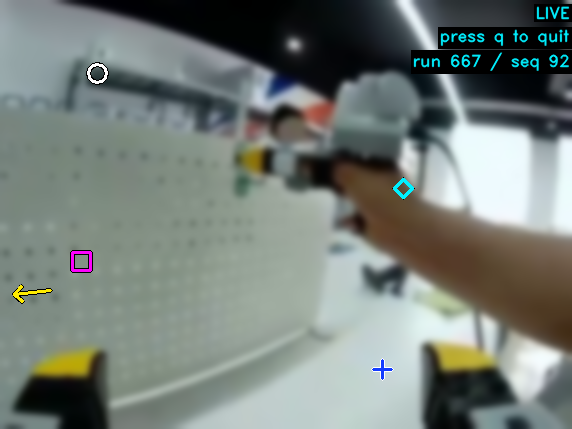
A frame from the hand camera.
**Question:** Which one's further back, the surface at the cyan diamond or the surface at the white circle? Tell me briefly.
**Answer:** Probably the surface at the white circle.

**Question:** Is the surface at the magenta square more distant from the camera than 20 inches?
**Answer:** no

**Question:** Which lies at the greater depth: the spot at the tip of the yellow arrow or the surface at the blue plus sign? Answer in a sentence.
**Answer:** The farther one is the surface at the blue plus sign.

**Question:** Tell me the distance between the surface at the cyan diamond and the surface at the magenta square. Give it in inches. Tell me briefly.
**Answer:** 12.7 inches or so.

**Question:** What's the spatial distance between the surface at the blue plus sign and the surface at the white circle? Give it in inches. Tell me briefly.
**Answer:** Straight line: 96.6 inches.

